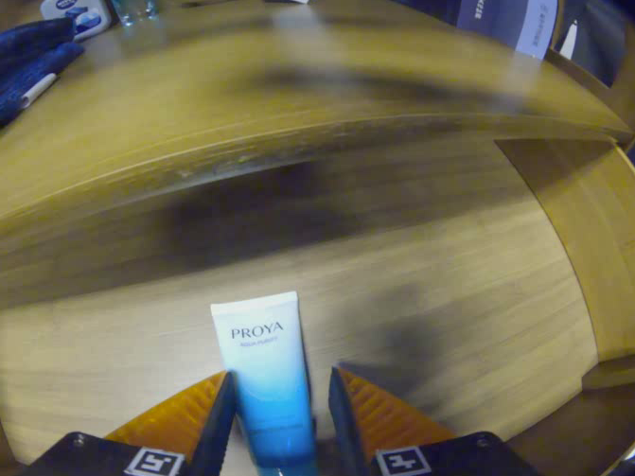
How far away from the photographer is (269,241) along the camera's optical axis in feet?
0.64

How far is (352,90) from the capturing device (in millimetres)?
88

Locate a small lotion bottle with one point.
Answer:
(76,4)

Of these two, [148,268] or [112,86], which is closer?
[112,86]

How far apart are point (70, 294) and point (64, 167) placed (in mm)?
152

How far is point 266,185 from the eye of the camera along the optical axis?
21.8 centimetres

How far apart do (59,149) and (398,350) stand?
19.8 centimetres

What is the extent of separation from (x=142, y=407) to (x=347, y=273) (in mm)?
160

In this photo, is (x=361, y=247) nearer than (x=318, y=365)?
No

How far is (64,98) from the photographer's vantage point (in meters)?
0.10

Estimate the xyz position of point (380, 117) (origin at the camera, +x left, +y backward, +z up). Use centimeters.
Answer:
(-1.9, -8.1, 3.9)

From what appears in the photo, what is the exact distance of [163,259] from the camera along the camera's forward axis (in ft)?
0.61

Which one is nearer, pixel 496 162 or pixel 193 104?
pixel 193 104

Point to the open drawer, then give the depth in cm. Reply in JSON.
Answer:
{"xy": [450, 305], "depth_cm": 18.0}

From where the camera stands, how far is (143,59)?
0.368 feet

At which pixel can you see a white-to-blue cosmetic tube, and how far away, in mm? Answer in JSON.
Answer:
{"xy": [271, 380], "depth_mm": 139}

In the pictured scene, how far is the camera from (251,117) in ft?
0.26

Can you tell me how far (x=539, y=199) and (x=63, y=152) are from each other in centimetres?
30.9

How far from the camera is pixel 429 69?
0.338ft

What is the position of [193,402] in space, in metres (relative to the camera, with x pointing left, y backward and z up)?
(0.049, -0.100, -0.076)
